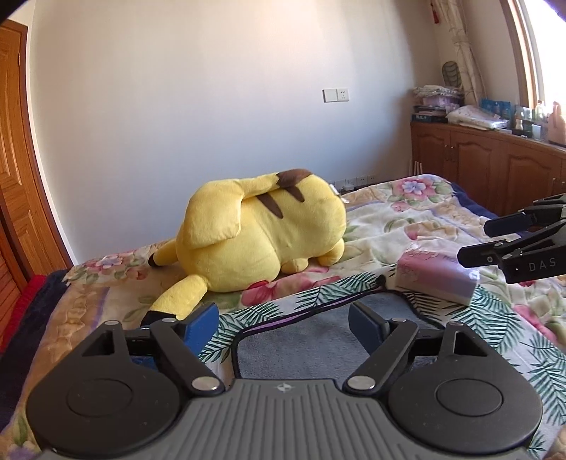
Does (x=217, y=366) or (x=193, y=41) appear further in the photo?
(x=193, y=41)

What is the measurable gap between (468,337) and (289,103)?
156.4 centimetres

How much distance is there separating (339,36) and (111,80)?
1392mm

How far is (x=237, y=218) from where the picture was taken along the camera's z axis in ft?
1.643

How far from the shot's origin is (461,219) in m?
0.692

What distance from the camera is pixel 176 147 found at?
132.3 cm

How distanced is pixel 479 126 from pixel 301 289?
140.3 cm

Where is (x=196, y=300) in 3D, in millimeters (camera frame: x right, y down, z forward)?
(-172, 107, 480)

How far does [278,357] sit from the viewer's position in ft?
1.144

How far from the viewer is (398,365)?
6.8 centimetres

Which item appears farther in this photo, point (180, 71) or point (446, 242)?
point (180, 71)

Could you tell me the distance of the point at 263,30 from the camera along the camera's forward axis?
1141 millimetres

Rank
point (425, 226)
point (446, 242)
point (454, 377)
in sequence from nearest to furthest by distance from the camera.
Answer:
point (454, 377) < point (446, 242) < point (425, 226)

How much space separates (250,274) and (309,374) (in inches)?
10.21

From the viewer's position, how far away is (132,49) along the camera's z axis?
0.977 meters

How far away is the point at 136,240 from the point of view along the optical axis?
1.481 m

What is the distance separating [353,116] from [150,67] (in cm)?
127.2

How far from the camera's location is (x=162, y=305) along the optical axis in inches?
17.07

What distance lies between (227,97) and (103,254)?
1269mm

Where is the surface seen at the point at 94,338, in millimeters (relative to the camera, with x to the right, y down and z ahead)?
(-70, 34, 73)

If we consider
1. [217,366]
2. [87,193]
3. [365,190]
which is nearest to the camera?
[217,366]

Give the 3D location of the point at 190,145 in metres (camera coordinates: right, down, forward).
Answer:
(-0.536, -0.564, 1.343)

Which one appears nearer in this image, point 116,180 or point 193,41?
point 193,41
